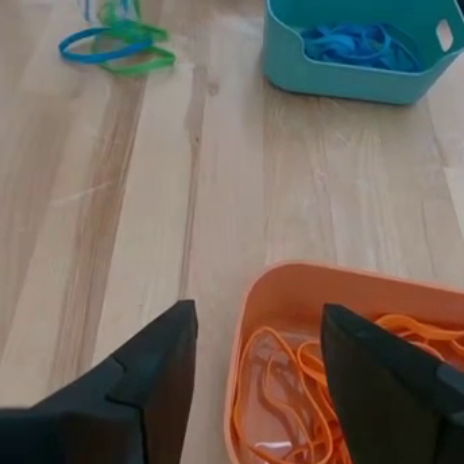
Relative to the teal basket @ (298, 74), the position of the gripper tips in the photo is lower.
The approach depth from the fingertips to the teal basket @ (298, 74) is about 26 cm.
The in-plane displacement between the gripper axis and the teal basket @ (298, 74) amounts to 5 cm right and 6 cm up.
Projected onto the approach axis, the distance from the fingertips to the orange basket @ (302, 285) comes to 10 cm.
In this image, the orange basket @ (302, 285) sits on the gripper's right.
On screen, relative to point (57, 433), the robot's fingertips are higher.
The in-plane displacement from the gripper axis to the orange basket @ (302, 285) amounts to 3 cm right and 4 cm down.
